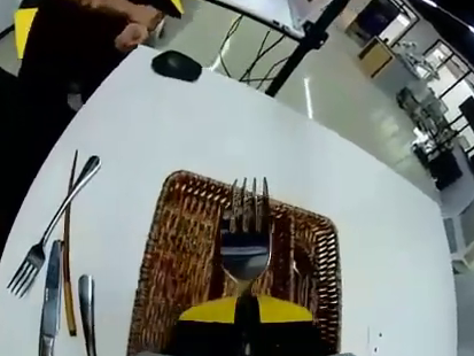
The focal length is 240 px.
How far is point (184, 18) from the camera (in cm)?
197.8
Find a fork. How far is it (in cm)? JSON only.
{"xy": [246, 218], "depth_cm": 13.6}
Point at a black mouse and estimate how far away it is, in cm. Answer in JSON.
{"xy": [177, 64], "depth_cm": 40.3}
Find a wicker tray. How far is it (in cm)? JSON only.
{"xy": [181, 276], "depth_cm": 25.9}
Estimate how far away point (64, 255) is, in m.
0.208
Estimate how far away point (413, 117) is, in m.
3.778
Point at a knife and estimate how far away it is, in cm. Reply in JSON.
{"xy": [52, 294], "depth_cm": 18.0}
